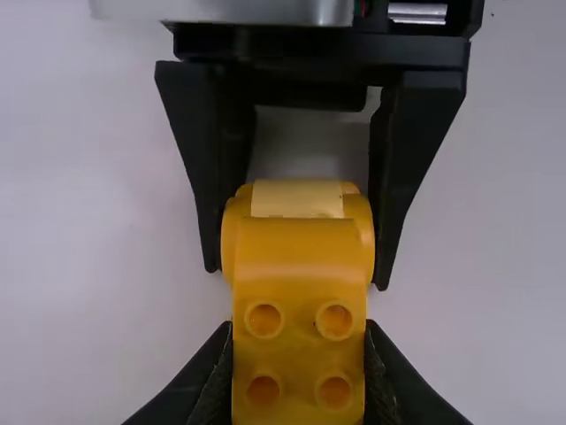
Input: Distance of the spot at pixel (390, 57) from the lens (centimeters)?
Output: 10.0 centimeters
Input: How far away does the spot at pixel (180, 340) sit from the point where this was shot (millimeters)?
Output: 146 millimeters
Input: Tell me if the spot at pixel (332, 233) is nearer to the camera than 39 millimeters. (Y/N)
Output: N
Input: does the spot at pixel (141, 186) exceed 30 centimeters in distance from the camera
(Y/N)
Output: N
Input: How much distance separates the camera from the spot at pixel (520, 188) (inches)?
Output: 6.6 inches
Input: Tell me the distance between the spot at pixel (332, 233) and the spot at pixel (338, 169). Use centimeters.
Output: 8.2 centimeters
